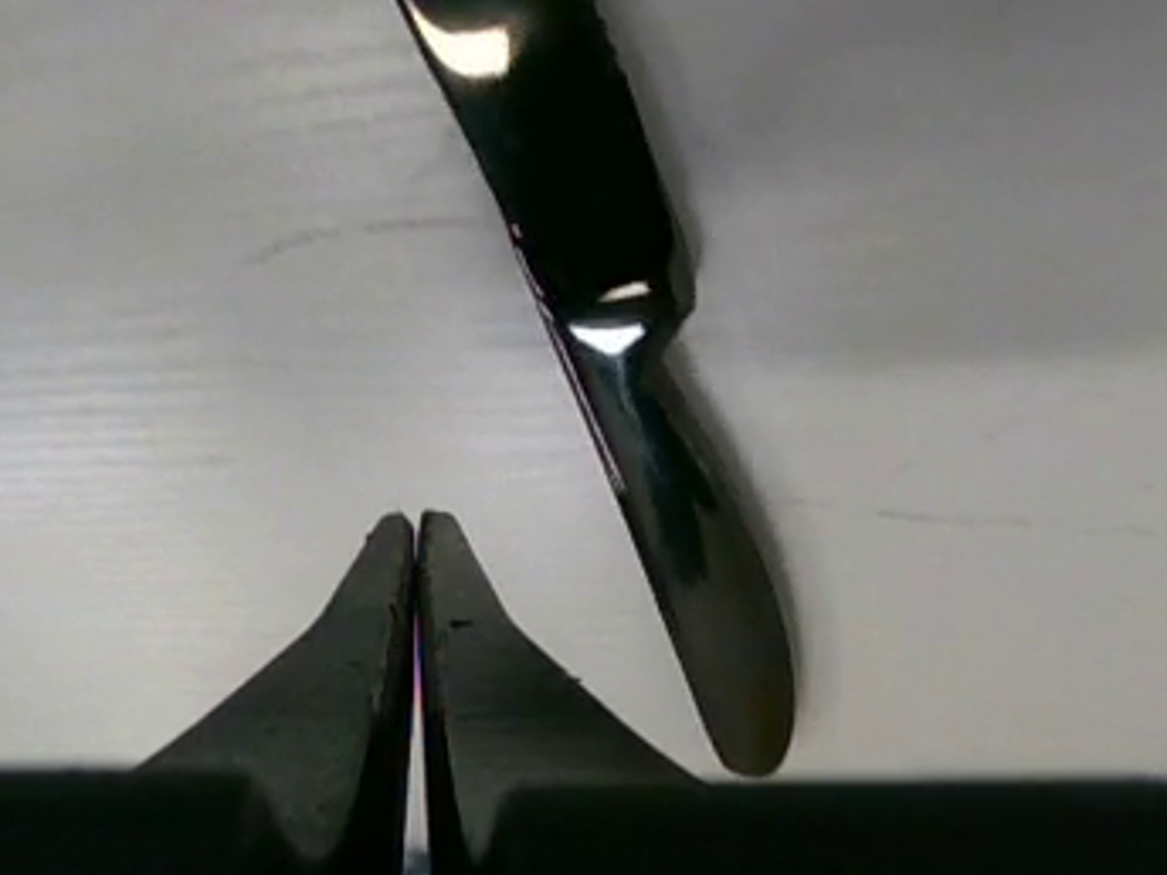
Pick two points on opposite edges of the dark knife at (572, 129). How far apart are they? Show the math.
Physical size ≈ 1.8 cm
Edge pixels: (482, 168), (632, 104)
Size in the image = √((632 - 482)² + (168 - 104)²) = 163 px
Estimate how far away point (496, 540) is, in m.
0.200
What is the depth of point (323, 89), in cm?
14.9
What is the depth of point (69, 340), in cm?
19.0
